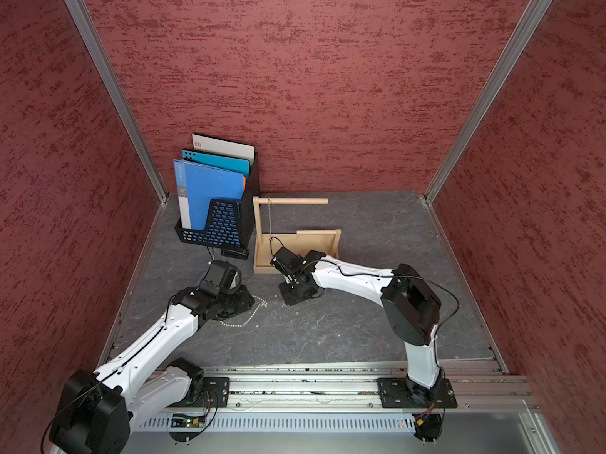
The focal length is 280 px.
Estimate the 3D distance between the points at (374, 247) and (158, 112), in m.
0.922
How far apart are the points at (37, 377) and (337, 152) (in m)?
1.095
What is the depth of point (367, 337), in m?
0.852
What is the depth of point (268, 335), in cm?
85.4
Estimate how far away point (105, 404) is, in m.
0.390
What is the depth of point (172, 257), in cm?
103.3
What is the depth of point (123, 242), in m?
0.965
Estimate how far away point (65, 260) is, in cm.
71.3
